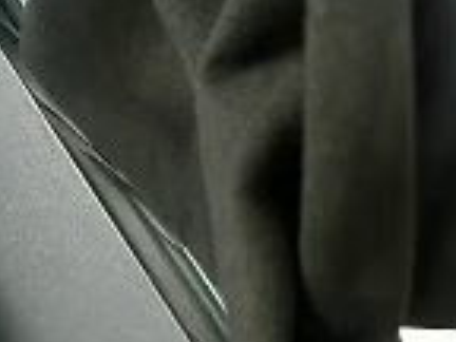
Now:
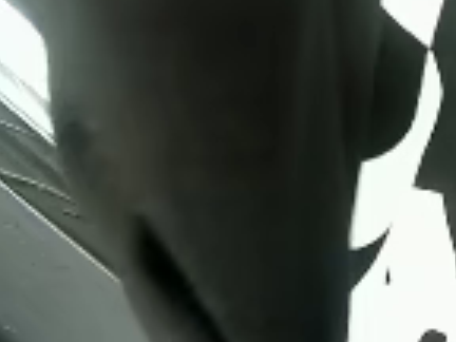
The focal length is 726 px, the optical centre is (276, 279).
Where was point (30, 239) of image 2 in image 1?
[45, 174]
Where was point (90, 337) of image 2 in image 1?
[63, 283]
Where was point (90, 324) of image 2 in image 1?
[68, 269]
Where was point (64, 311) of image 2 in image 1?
[49, 252]
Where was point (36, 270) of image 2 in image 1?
[39, 206]
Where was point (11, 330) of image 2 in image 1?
out of view
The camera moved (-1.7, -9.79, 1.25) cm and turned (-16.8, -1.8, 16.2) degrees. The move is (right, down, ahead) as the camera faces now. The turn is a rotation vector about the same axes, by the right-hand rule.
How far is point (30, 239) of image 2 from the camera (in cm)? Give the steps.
In image 1: (45, 174)
Lens distortion: small
Without the rotation = (45, 174) rotated by (16.8, 1.8, -16.2) degrees = (1, 19)
Parallax in y = 19 - 239 = -220 px
Pixels from centre = 19 - 279 = -260 px
Depth = (focal length · move down - pixels from centre · move ahead) / parallax = (726 · (-9.79) - (-260) · 1.25) / (-220) = (-7107.54 - (-325)) / (-220) = -6782.54 / (-220) = 30.8 cm
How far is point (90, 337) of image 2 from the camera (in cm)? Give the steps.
In image 1: (63, 283)
Lens distortion: small
Without the rotation = (63, 283) rotated by (16.8, 1.8, -16.2) degrees = (61, 127)
Parallax in y = 127 - 337 = -210 px
Pixels from centre = 127 - 279 = -152 px
Depth = (focal length · move down - pixels from centre · move ahead) / parallax = (726 · (-9.79) - (-152) · 1.25) / (-210) = (-7107.54 - (-190)) / (-210) = -6917.54 / (-210) = 32.9 cm
